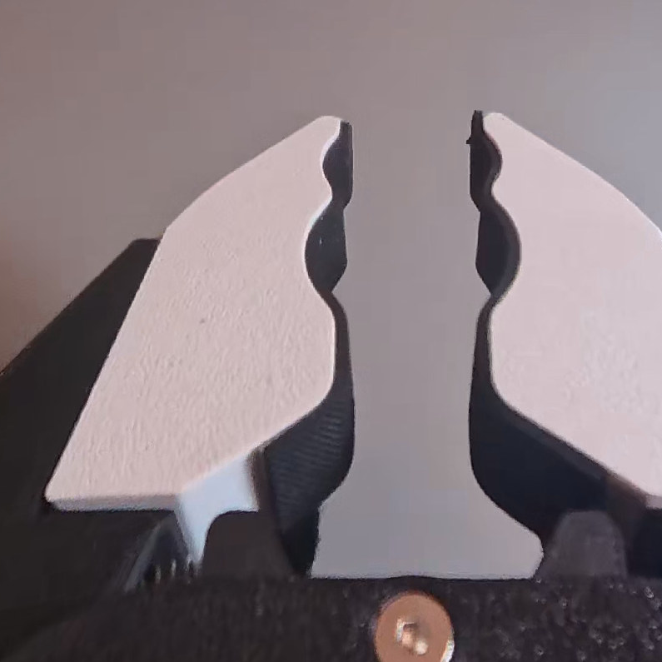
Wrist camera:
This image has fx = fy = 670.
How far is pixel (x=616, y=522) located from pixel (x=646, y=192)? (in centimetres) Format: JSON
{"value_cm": 18.7}
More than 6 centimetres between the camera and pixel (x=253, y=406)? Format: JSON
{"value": true}
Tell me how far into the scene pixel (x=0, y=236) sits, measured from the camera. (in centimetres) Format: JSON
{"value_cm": 22.4}
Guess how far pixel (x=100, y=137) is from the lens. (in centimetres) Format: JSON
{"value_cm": 23.9}
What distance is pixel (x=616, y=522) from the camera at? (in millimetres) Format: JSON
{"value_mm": 66}
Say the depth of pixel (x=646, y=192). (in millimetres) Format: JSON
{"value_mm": 220}
